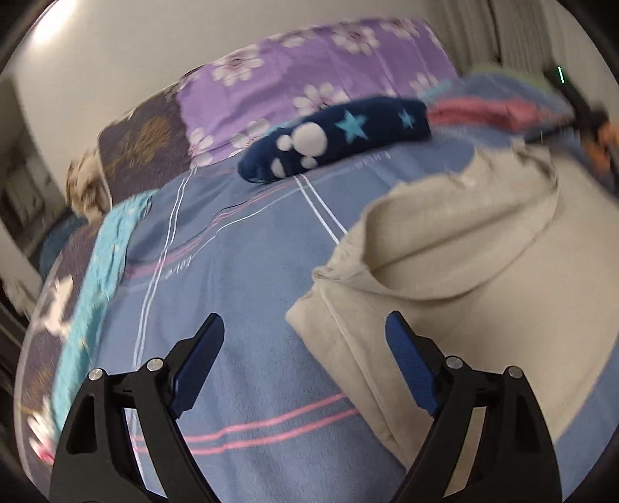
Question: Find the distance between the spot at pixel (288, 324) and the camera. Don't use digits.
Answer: Twenty centimetres.

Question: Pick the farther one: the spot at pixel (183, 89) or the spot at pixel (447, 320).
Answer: The spot at pixel (183, 89).

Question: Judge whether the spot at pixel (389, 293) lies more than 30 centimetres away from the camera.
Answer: No.

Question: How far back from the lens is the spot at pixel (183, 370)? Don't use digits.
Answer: Seven centimetres.

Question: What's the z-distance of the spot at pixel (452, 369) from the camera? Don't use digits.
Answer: Six centimetres.

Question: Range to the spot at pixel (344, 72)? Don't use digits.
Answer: Eighty-five centimetres.

